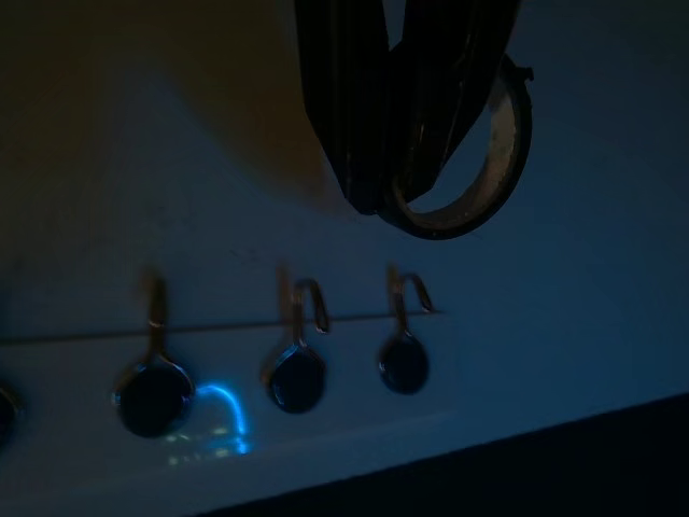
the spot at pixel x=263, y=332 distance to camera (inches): 5.3
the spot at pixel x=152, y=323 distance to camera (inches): 4.8
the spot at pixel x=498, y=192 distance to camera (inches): 3.8
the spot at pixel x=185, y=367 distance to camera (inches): 4.9
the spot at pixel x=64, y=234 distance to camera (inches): 4.4
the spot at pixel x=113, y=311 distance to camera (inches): 4.6
